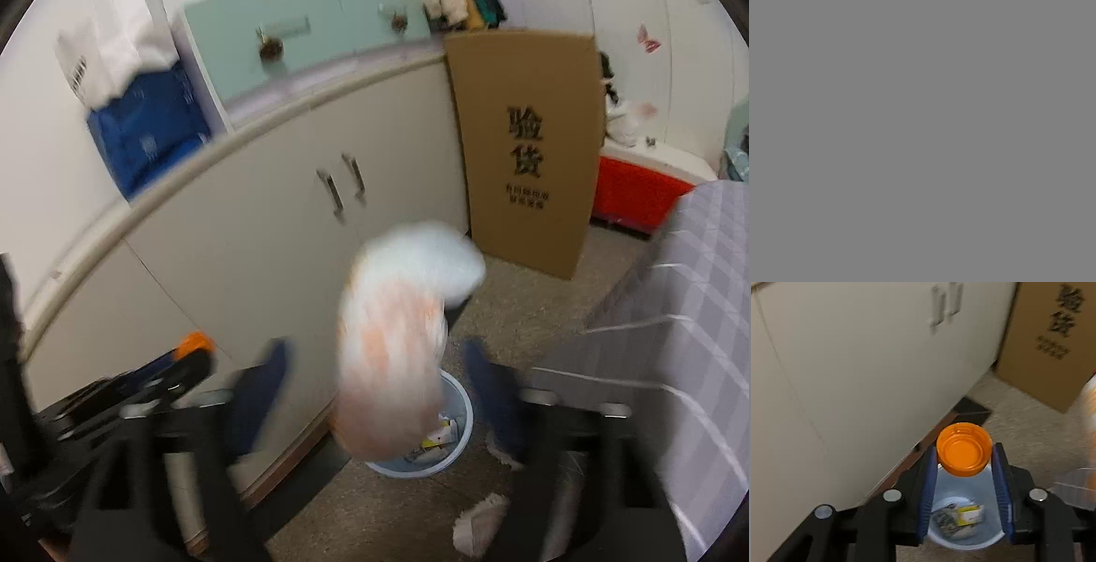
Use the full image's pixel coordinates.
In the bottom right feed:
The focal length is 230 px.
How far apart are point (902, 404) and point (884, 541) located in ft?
1.838

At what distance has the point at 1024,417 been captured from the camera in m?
1.016

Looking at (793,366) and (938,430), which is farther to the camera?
(938,430)

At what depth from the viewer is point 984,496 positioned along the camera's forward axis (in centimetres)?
69.0

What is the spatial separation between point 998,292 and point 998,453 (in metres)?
0.785

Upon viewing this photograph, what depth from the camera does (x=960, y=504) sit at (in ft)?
2.431

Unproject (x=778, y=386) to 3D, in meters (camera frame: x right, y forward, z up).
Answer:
(-0.215, 0.284, 0.042)

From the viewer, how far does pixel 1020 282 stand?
78.3 centimetres

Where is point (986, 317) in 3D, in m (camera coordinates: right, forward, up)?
(0.214, 0.727, 0.367)

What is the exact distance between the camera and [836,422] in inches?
17.20

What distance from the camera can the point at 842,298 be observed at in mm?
289

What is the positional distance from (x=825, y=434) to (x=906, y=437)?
353mm

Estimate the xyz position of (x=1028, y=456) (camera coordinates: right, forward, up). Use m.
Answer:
(0.437, 0.896, -0.156)

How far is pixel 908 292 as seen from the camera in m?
0.386

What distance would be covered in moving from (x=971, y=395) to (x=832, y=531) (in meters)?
1.073

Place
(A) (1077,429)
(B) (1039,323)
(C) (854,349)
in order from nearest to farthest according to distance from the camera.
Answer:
1. (C) (854,349)
2. (B) (1039,323)
3. (A) (1077,429)

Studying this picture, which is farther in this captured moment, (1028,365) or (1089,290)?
(1028,365)

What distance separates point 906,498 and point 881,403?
1.509 feet

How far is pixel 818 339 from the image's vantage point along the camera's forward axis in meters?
0.300

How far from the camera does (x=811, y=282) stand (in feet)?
0.766

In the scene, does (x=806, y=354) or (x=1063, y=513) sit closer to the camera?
(x=1063, y=513)

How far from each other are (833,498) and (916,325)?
0.484m

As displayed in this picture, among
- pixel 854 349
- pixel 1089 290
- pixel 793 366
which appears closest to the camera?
pixel 793 366
